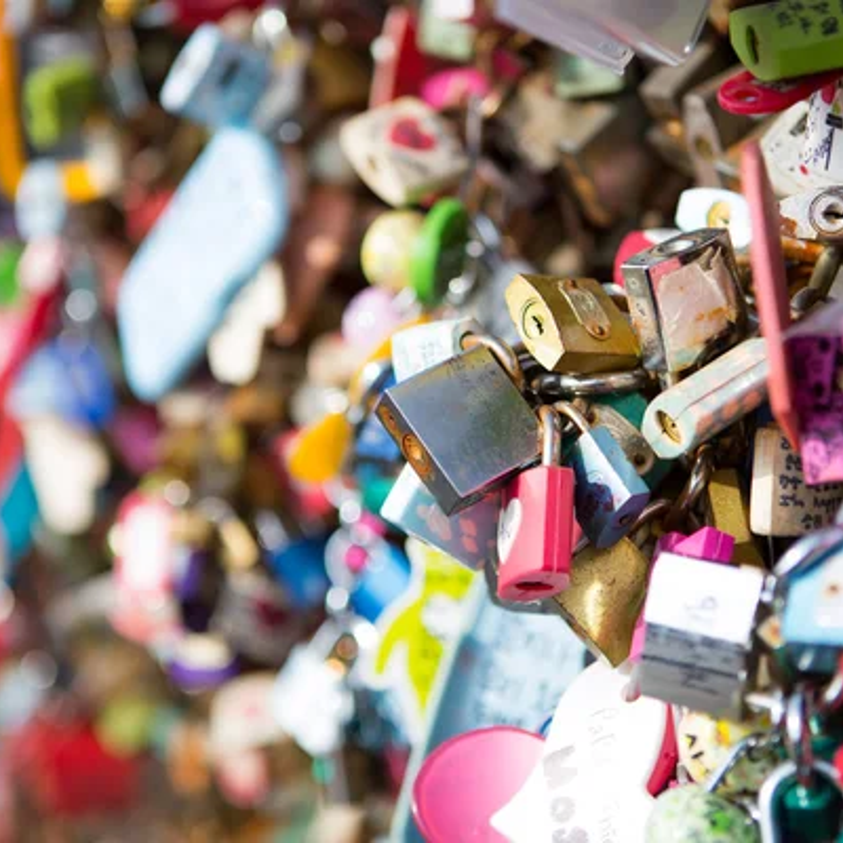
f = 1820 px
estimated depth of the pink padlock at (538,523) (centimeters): 50.4
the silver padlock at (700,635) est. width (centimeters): 3.8
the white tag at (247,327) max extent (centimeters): 5.5
